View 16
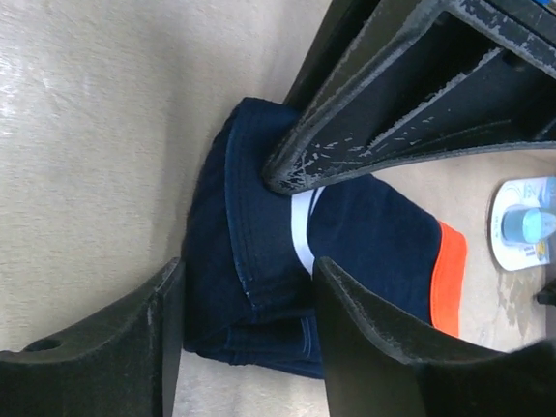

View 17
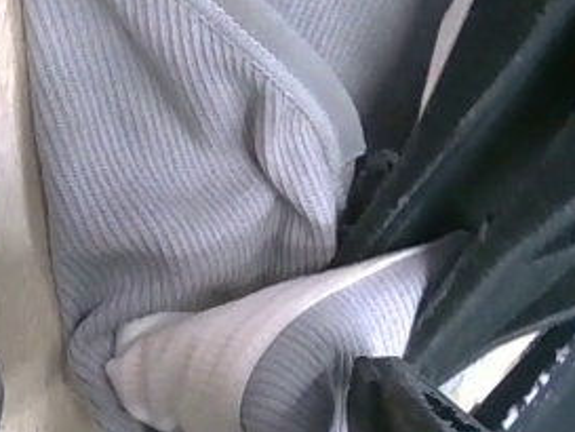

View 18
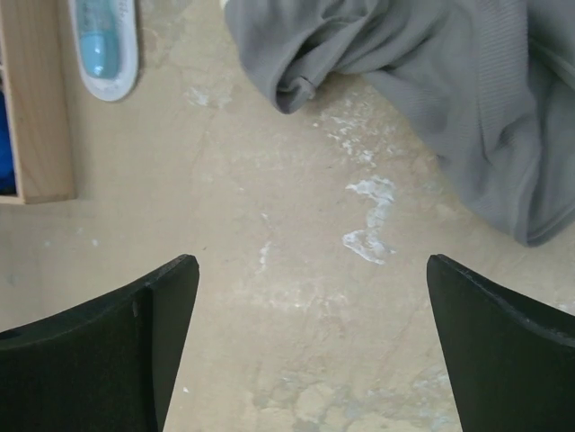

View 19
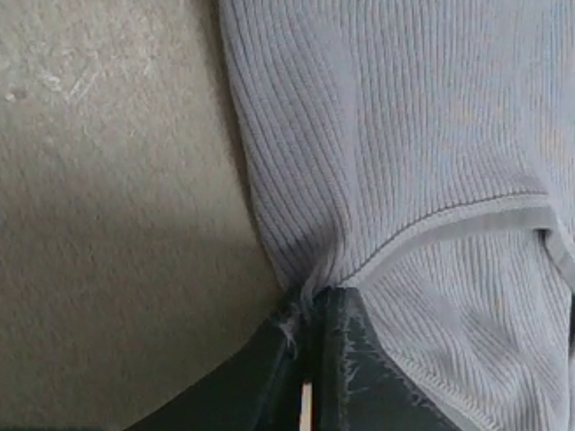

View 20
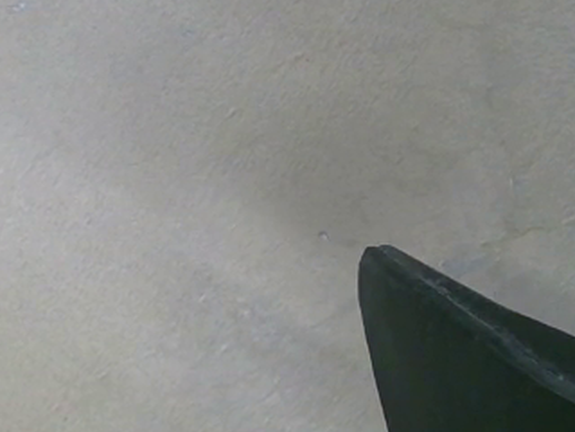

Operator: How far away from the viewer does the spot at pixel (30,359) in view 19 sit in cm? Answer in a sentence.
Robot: From the lens, the spot at pixel (30,359) in view 19 is about 12.1 centimeters away.
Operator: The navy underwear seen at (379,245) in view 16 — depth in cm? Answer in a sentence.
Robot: The navy underwear seen at (379,245) in view 16 appears at a camera distance of 19.4 centimeters.
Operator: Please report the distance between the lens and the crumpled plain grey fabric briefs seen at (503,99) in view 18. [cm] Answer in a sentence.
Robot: Along the camera's viewing axis, the crumpled plain grey fabric briefs seen at (503,99) in view 18 is 17.9 centimeters out.
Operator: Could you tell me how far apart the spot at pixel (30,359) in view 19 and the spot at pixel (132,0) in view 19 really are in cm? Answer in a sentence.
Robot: The direct distance between the spot at pixel (30,359) in view 19 and the spot at pixel (132,0) in view 19 works out to 5.7 centimeters.
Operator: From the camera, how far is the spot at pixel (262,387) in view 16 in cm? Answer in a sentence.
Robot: The camera depth at the spot at pixel (262,387) in view 16 is 17.7 centimeters.
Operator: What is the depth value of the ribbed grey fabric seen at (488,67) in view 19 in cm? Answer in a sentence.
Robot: The camera is separated from the ribbed grey fabric seen at (488,67) in view 19 by 15.9 centimeters.
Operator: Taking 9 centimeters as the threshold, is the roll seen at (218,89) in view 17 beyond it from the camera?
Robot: Yes.
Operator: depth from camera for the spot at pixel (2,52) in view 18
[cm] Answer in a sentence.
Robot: The spot at pixel (2,52) in view 18 lies at roughly 32.9 centimeters from the camera.
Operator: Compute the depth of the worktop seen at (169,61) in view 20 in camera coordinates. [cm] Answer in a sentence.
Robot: The worktop seen at (169,61) in view 20 sits 22.9 centimeters from the camera.
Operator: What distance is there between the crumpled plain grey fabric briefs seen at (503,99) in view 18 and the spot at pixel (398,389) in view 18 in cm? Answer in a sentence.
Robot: The straight-line distance between the crumpled plain grey fabric briefs seen at (503,99) in view 18 and the spot at pixel (398,389) in view 18 is 20.4 centimeters.
